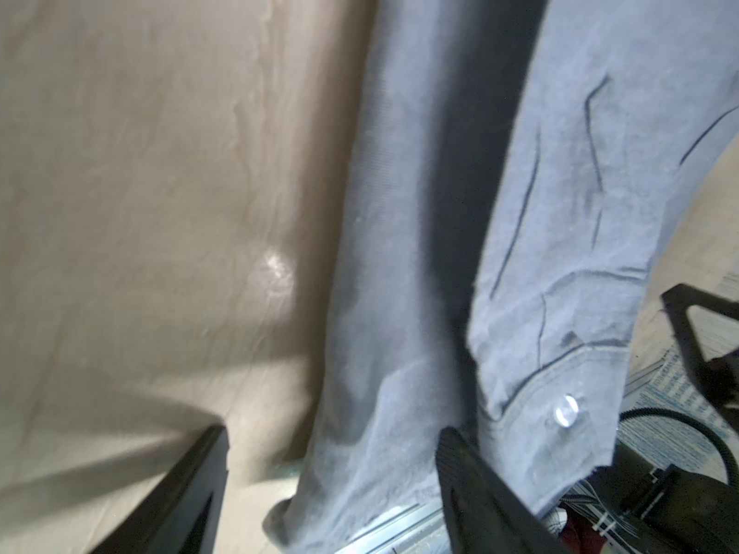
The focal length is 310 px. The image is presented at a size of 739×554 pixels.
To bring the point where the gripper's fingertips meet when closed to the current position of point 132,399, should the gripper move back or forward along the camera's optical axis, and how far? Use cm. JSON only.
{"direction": "back", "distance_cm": 2.3}

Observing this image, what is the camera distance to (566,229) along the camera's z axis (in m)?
0.102

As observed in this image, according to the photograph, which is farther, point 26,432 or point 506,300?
point 506,300

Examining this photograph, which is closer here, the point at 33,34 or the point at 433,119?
the point at 33,34

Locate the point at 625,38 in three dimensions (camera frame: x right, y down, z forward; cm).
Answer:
(6.5, -5.8, 8.7)

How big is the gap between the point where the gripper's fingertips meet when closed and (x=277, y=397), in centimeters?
2.2

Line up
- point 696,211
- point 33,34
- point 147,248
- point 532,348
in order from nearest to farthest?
1. point 33,34
2. point 147,248
3. point 532,348
4. point 696,211

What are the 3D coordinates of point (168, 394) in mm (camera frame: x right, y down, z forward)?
(-53, 29, 77)

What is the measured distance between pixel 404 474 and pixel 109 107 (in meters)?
0.141

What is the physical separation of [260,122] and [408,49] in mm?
32

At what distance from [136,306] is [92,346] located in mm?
12

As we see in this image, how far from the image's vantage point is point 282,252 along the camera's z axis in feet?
0.252

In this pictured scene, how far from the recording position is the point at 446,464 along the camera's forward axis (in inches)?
3.77

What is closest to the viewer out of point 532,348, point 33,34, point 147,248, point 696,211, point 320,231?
point 33,34

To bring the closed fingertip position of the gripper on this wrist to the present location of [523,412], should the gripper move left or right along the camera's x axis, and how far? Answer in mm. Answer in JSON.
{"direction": "right", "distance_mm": 69}

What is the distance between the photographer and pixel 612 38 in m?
0.084

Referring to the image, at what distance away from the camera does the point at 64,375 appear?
6.0cm

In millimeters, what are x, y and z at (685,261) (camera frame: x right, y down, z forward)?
(288, -14, 326)

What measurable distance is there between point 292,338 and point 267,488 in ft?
0.226

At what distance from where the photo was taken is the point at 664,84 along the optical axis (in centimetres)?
10.8

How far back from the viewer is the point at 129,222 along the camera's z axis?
5.5cm

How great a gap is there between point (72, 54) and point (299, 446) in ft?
0.405

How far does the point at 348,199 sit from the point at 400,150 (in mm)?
15

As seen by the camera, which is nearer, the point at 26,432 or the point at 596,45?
the point at 26,432

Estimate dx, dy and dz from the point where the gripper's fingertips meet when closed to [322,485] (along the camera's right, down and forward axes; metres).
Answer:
(-0.003, 0.016, 0.008)

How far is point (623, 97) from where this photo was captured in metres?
0.098

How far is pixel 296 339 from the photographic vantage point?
0.093 meters
